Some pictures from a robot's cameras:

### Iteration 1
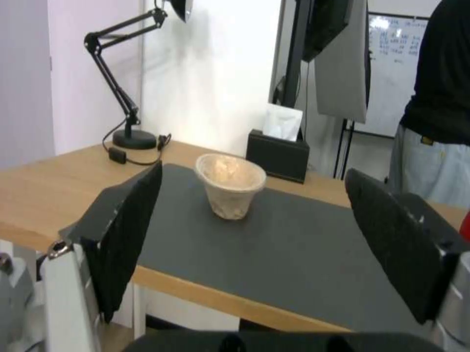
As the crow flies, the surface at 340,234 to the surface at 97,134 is 101.0 centimeters.
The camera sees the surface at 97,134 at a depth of 103.6 centimeters.
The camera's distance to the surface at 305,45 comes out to 104.2 centimeters.

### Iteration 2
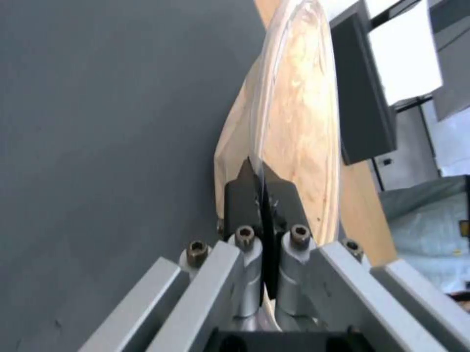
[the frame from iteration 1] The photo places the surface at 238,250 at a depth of 40.7 centimeters.

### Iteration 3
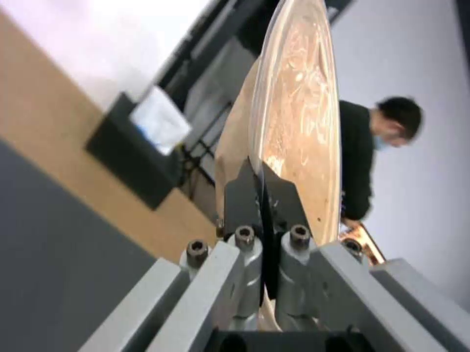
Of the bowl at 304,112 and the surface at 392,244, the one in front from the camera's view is the bowl at 304,112.
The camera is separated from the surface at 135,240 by 48.9 centimeters.
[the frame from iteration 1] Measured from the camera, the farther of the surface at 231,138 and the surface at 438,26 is the surface at 438,26.
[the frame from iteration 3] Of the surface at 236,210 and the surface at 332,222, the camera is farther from the surface at 332,222.
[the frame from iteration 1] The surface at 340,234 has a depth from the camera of 51.3 centimeters.
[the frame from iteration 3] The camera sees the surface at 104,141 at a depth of 52.0 centimeters.
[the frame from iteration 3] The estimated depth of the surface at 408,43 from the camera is 261.0 centimeters.
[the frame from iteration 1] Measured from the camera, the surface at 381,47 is 243.8 centimeters away.
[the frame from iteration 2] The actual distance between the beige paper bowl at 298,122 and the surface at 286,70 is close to 3.4 centimeters.
